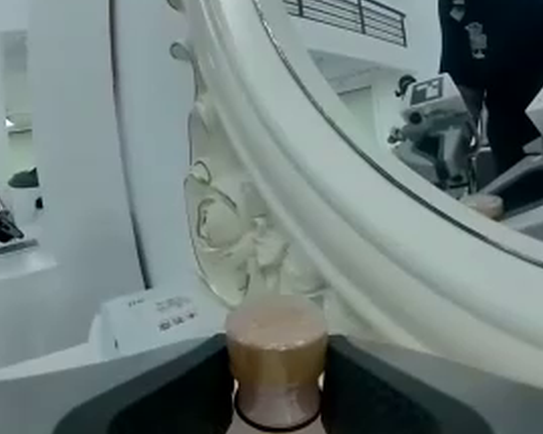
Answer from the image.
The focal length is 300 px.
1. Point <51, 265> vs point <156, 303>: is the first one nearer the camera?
no
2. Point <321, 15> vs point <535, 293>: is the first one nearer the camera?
no
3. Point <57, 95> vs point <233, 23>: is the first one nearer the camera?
no
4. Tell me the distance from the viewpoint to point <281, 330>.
9.3 cm
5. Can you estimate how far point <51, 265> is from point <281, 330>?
93.5 cm
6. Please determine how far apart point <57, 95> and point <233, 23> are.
80.6 cm
